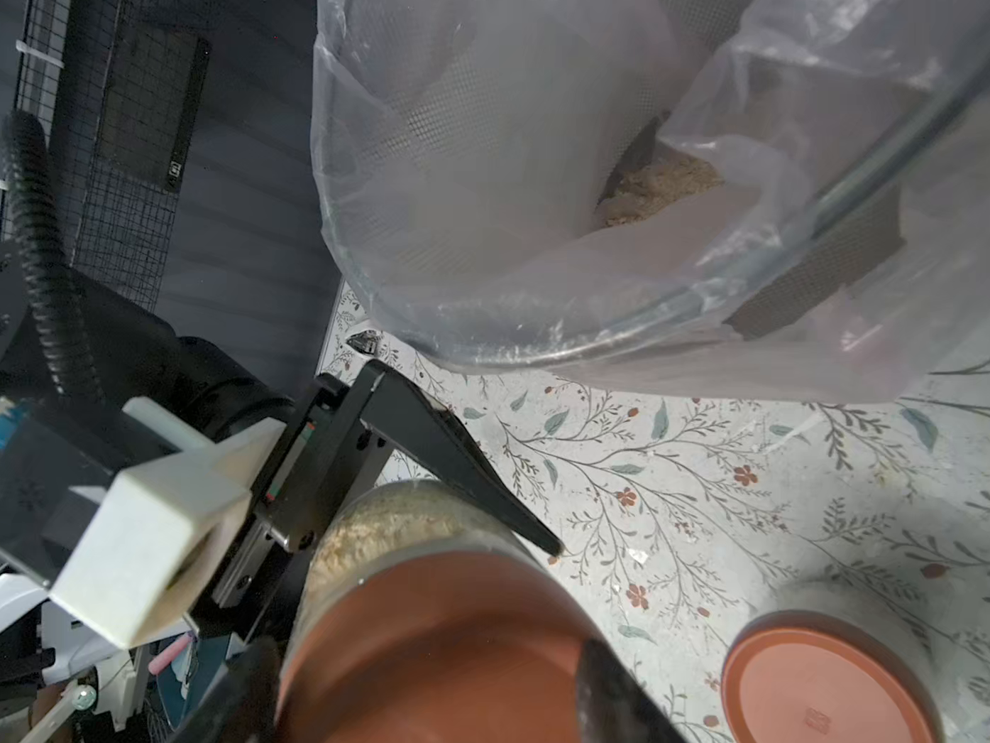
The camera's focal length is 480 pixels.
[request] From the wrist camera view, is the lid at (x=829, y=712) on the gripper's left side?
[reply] Nope.
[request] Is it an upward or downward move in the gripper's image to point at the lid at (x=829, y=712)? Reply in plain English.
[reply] That's a move down.
